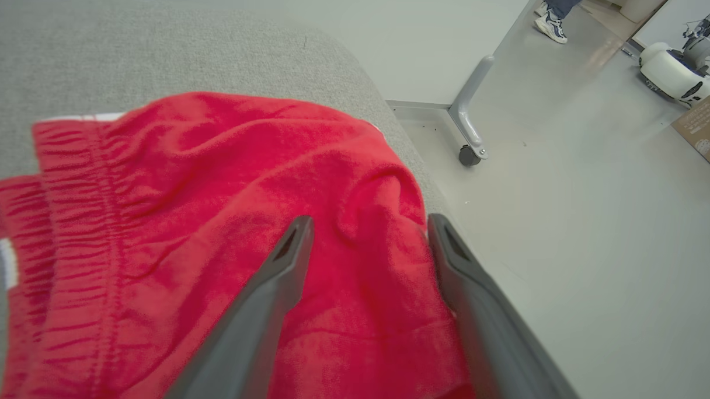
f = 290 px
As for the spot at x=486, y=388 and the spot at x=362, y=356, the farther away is the spot at x=362, y=356.
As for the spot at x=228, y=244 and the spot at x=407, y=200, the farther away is the spot at x=407, y=200.
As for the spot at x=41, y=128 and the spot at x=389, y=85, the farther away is the spot at x=389, y=85.
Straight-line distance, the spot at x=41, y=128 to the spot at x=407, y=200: 5.2 in.
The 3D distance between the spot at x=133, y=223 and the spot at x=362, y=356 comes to 3.6 in.
